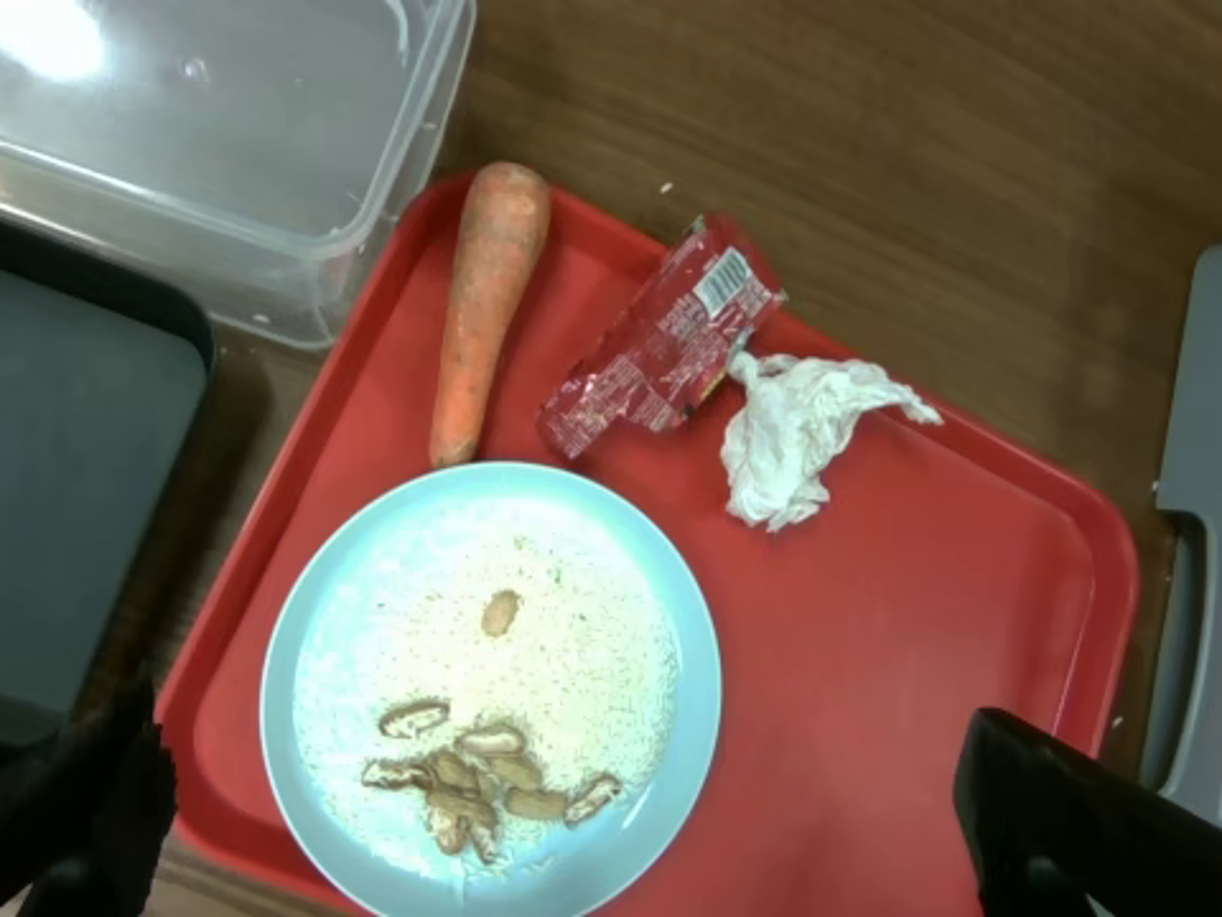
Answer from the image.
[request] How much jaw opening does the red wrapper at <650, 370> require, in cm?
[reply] around 5.1 centimetres
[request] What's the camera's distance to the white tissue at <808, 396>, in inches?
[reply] around 14.4 inches
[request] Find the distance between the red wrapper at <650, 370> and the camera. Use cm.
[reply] around 35.4 centimetres
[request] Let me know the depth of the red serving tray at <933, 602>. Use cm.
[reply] around 40.5 centimetres
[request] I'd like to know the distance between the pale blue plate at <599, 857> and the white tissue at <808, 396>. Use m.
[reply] around 0.215 metres
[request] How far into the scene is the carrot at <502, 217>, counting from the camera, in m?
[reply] around 0.330 metres
